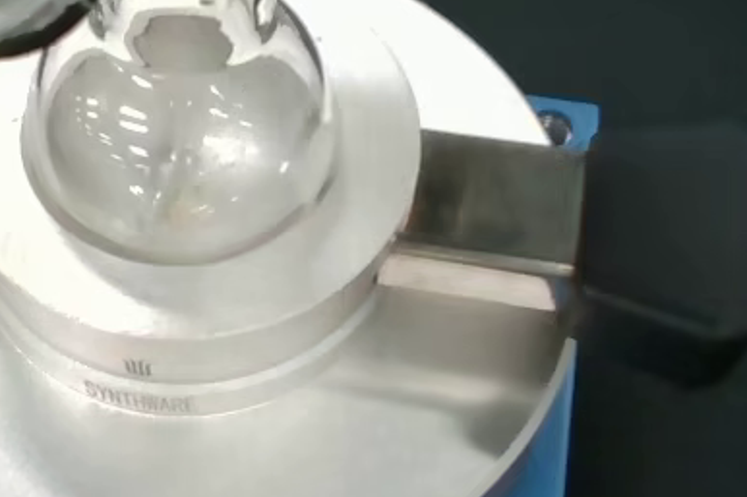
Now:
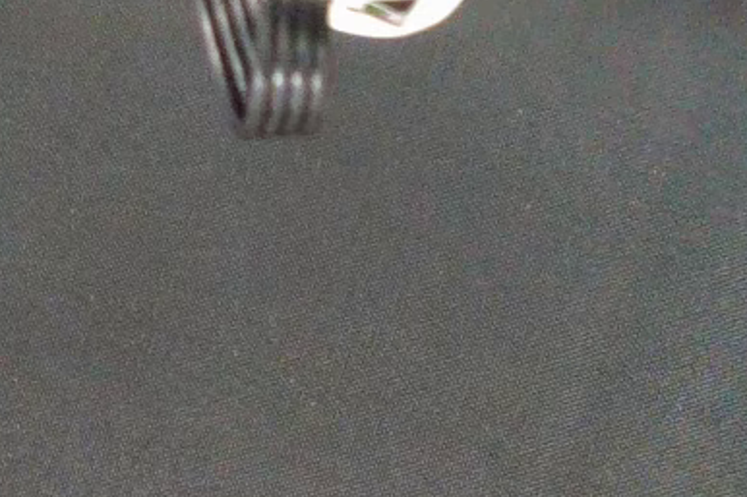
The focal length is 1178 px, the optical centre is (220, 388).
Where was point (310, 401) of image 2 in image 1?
out of view
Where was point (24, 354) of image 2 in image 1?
out of view
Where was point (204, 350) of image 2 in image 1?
out of view
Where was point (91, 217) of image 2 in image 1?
out of view
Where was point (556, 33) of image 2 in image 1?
out of view
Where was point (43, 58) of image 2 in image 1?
out of view
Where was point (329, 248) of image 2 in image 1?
out of view
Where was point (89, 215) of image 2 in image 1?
out of view
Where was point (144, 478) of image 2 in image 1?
out of view
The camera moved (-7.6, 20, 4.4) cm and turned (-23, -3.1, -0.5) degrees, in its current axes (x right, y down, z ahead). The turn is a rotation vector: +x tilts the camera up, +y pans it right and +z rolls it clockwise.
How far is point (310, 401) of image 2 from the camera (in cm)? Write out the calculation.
Match in image 1: out of view, so can't triangulate
Estimated depth ≈ 22.9 cm
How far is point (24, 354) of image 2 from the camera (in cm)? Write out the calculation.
Match in image 1: out of view, so can't triangulate
Estimated depth ≈ 23.1 cm
